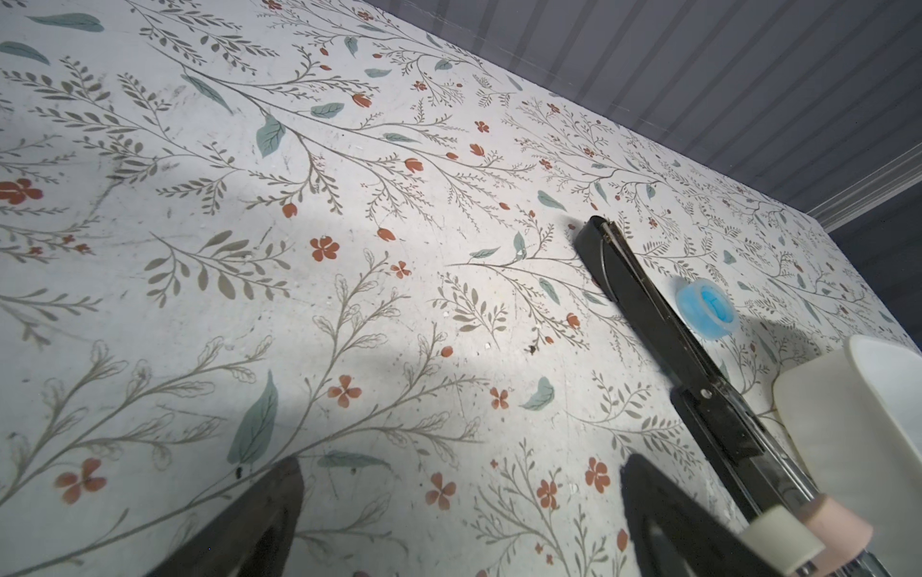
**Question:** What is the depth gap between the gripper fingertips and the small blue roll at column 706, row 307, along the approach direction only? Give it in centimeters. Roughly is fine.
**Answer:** 18 cm

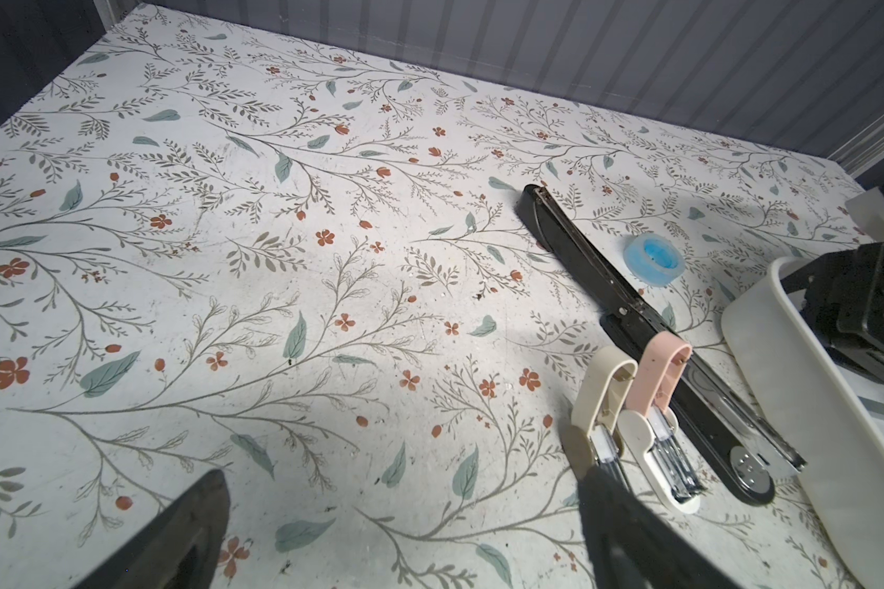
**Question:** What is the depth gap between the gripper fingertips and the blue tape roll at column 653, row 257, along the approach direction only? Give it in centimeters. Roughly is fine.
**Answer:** 28 cm

